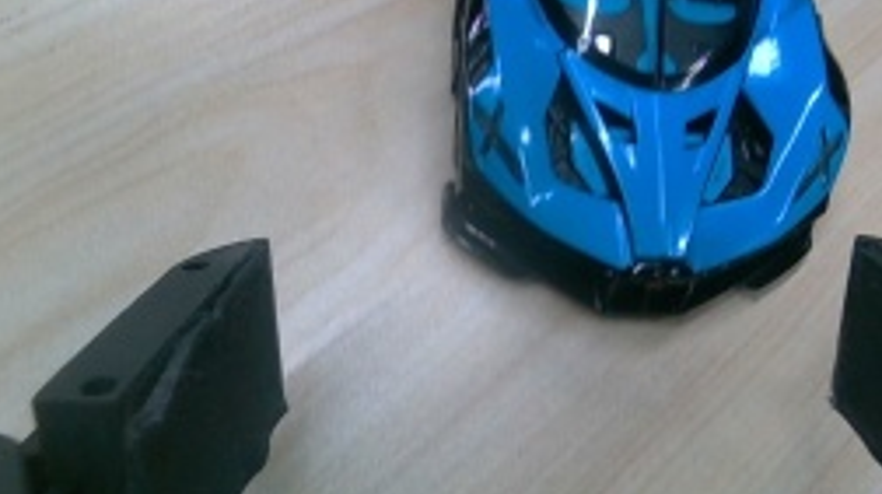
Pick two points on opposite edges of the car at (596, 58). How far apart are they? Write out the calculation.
Actual span ≈ 6.7 cm
Edge pixels: (458, 51), (839, 71)
Span in pixels = sqrt((839 - 458)^2 + (71 - 51)^2) = 382 px
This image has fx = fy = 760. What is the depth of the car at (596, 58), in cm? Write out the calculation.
Depth = focal length * actual span / span in pixels = 760 * 6.7 / 382 = 13.3 cm
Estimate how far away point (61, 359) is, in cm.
11.9
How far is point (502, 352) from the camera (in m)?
0.130
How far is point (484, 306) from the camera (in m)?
0.133
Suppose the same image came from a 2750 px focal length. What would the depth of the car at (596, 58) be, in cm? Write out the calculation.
Depth = focal length * actual span / span in pixels = 2750 * 6.7 / 382 = 48.2 cm
